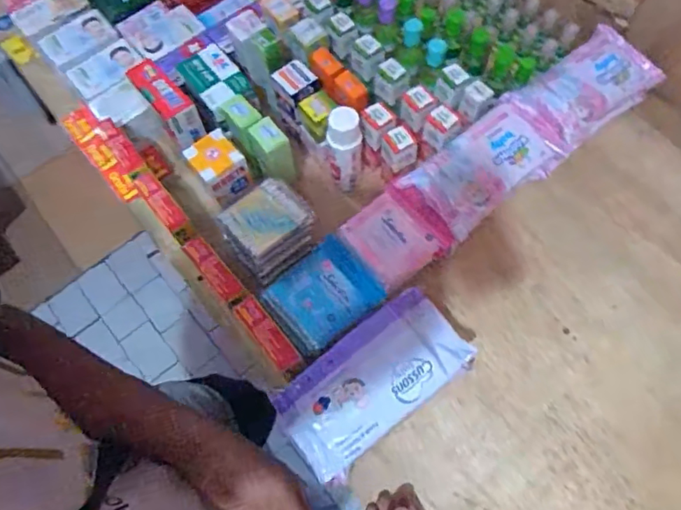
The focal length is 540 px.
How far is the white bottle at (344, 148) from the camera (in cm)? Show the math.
Edges: (347, 106), (342, 190)
Actual span ≈ 10.1 cm
Span in pixels = √((347 − 342)² + (190 − 106)²) = 84 px
Distance = focal length × actual span / span in pixels = 540 × 10.1 / 84 = 64.9 cm
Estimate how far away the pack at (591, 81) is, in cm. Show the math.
Edges: (535, 129), (638, 51)
Actual span ≈ 16.8 cm
Span in pixels = √((638 − 535)² + (129 − 51)²) = 129 px
Distance = focal length × actual span / span in pixels = 540 × 16.8 / 129 = 70.3 cm
